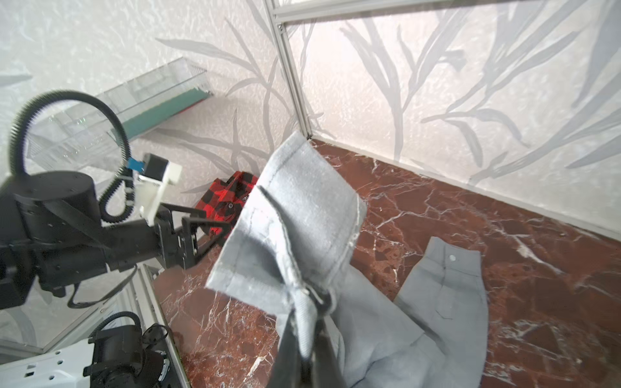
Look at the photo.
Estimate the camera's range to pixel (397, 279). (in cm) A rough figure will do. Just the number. 45
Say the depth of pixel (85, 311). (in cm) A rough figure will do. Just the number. 62
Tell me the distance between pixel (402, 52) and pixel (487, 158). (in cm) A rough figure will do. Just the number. 30
